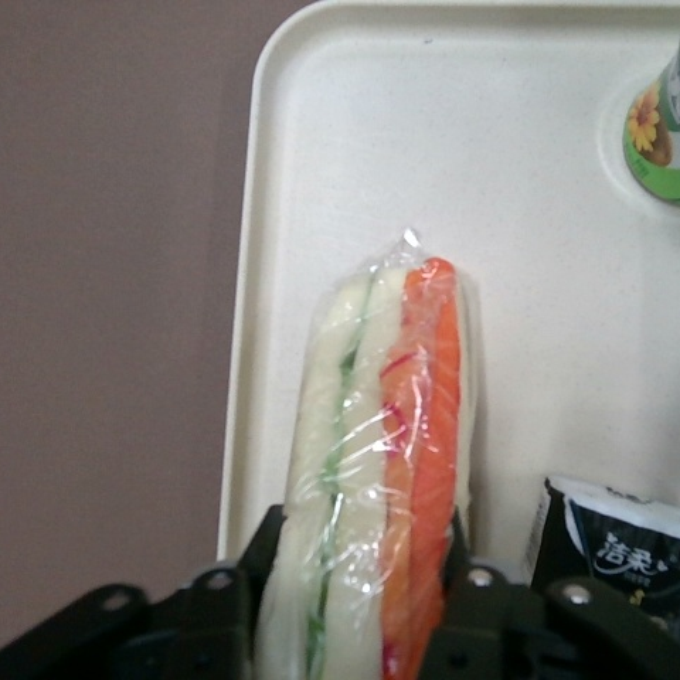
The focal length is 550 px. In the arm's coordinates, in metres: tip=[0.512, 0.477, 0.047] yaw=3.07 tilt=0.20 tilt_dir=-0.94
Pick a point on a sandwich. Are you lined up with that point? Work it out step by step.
Sandwich: at (373, 455)
Spot straight below the gripper: (367, 528)
Error right in the image ≈ 0.004 m
Error up in the image ≈ 0.023 m
Image right, in the arm's axes = (cos(yaw), sin(yaw)) = (cos(3.07), sin(3.07)) = (-0.997, 0.072)
Image up, in the arm's axes = (-sin(yaw), cos(yaw)) = (-0.072, -0.997)
Move = error right × image right + error up × image up = 0.004 × (-0.997, 0.072) + 0.023 × (-0.072, -0.997) = (-0.006, -0.023) m
Target = tip + move = (0.512, 0.477) + (-0.006, -0.023) = (0.506, 0.454) m
Distance to move = √((-0.006)² + (-0.023)²) = 0.024 m
Lined up (within 0.02 m)? 0.024 ≥ 0.02, so no
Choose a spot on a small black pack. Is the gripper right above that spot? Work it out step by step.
Small black pack: at (626, 556)
Spot straight below the gripper: (367, 528)
Error right in the image ≈ 0.075 m
Error up in the image ≈ -0.013 m
Image right, in the arm's axes = (cos(yaw), sin(yaw)) = (cos(3.07), sin(3.07)) = (-0.997, 0.072)
Image up, in the arm's axes = (-sin(yaw), cos(yaw)) = (-0.072, -0.997)
Move = error right × image right + error up × image up = 0.075 × (-0.997, 0.072) + (-0.013) × (-0.072, -0.997) = (-0.074, 0.018) m
Target = tip + move = (0.512, 0.477) + (-0.074, 0.018) = (0.438, 0.495) m
Distance to move = √((-0.074)² + 0.018²) = 0.076 m
Lined up (within 0.02 m)? 0.076 ≥ 0.02, so no
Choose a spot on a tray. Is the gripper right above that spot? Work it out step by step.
Tray: at (550, 356)
Spot straight below the gripper: (367, 528)
Error right in the image ≈ 0.058 m
Error up in the image ≈ 0.047 m
Image right, in the arm's axes = (cos(yaw), sin(yaw)) = (cos(3.07), sin(3.07)) = (-0.997, 0.072)
Image up, in the arm's axes = (-sin(yaw), cos(yaw)) = (-0.072, -0.997)
Move = error right × image right + error up × image up = 0.058 × (-0.997, 0.072) + 0.047 × (-0.072, -0.997) = (-0.061, -0.043) m
Target = tip + move = (0.512, 0.477) + (-0.061, -0.043) = (0.451, 0.434) m
Distance to move = √((-0.061)² + (-0.043)²) = 0.075 m
Lined up (within 0.02 m)? 0.075 ≥ 0.02, so no
